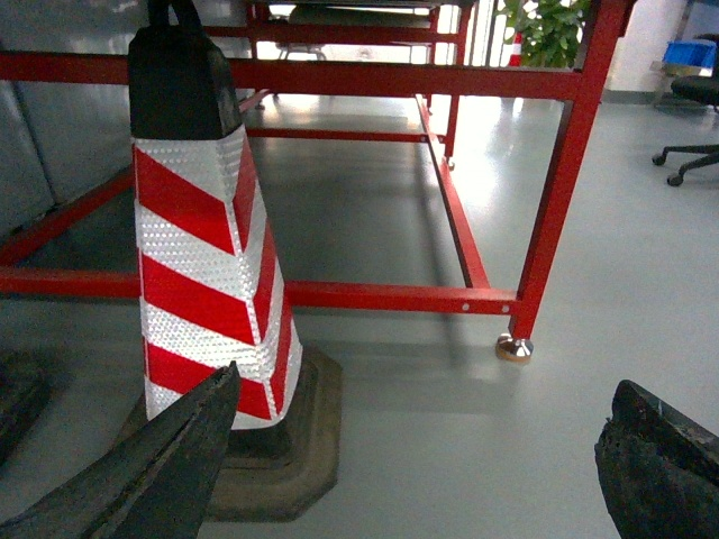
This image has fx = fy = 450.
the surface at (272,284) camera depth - 0.656 metres
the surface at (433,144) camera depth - 1.827 metres
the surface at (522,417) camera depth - 0.827 metres
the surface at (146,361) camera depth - 0.608 metres
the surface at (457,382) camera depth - 0.894 metres
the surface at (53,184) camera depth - 1.317 metres
